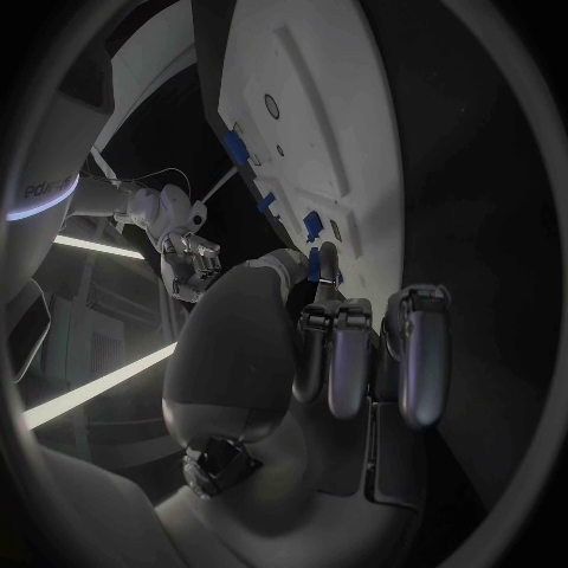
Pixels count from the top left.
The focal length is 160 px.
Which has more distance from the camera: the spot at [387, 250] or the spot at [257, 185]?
That's the spot at [257, 185].
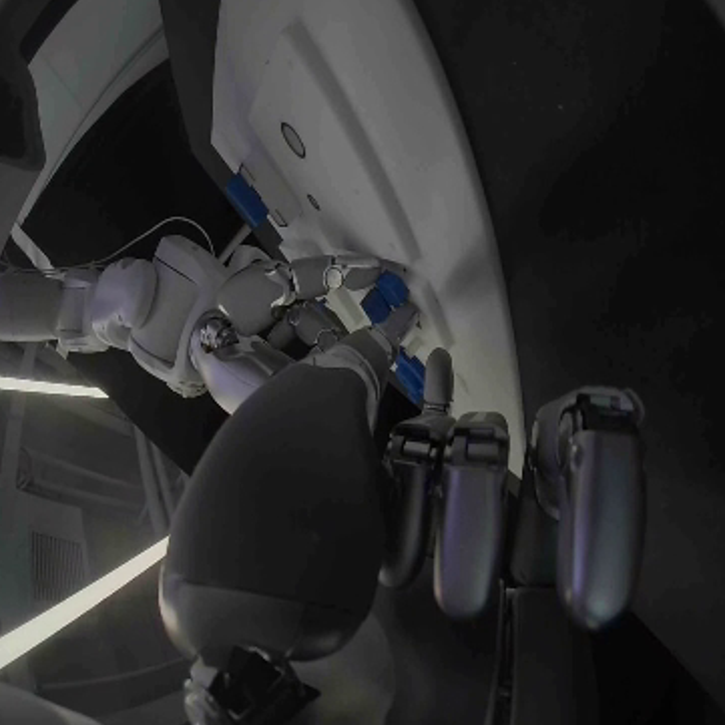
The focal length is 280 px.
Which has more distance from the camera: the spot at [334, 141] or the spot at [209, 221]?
That's the spot at [209, 221].
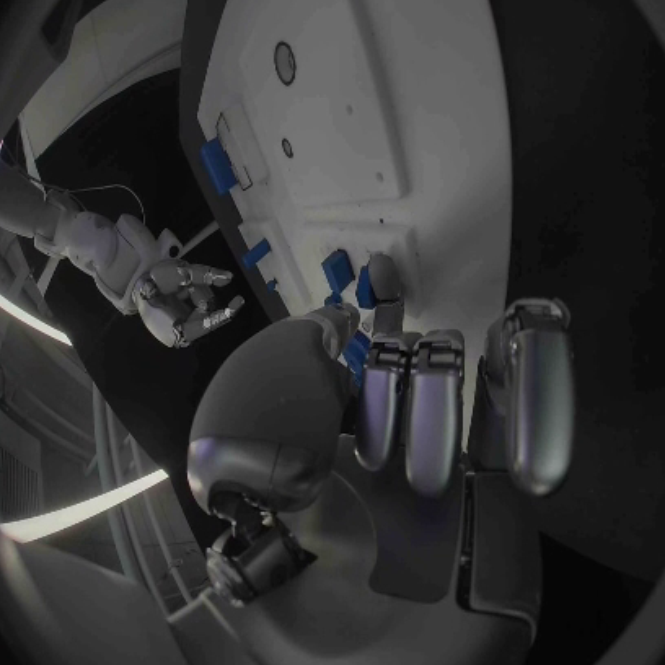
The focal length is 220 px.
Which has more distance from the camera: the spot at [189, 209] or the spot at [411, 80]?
That's the spot at [189, 209].
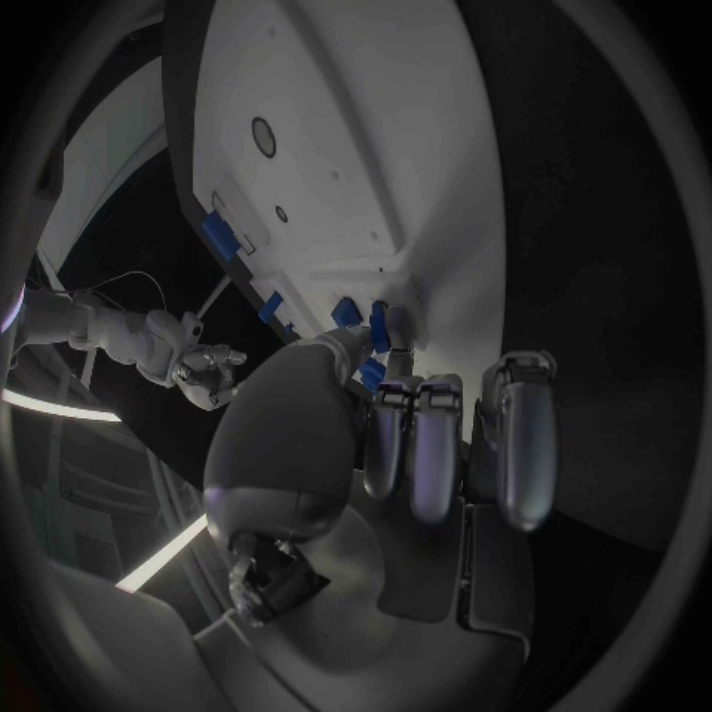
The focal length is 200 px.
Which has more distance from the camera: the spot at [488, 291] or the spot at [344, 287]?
That's the spot at [344, 287].
